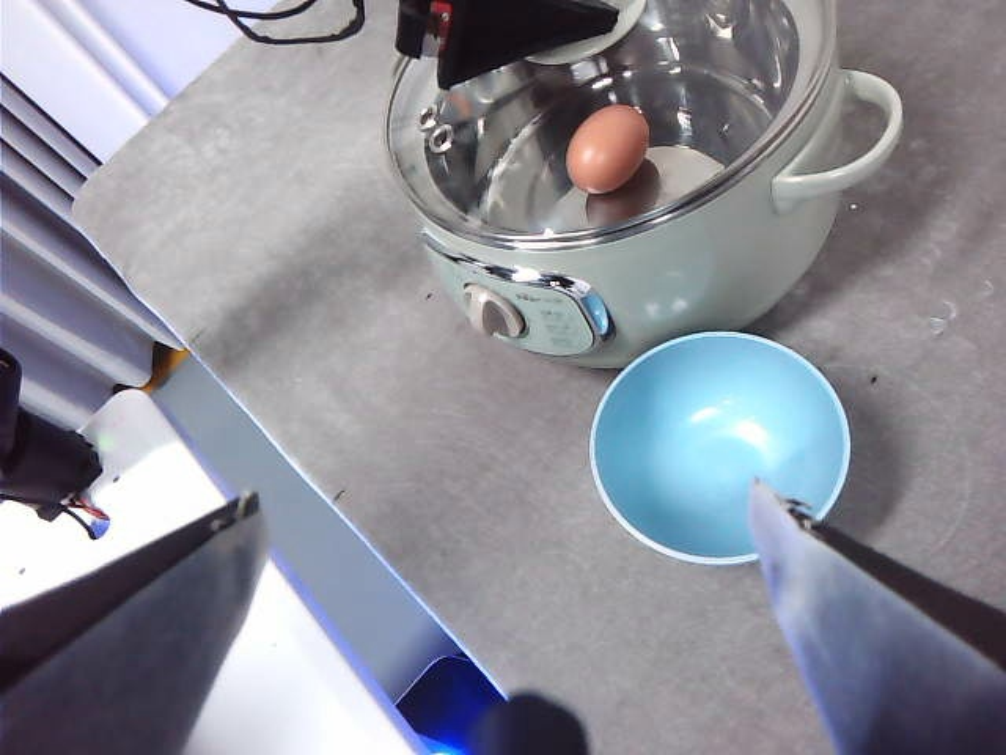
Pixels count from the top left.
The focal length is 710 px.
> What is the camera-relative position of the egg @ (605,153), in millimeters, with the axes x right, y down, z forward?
52, -129, 411
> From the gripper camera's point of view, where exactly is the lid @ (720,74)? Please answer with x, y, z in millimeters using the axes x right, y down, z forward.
124, -183, 432
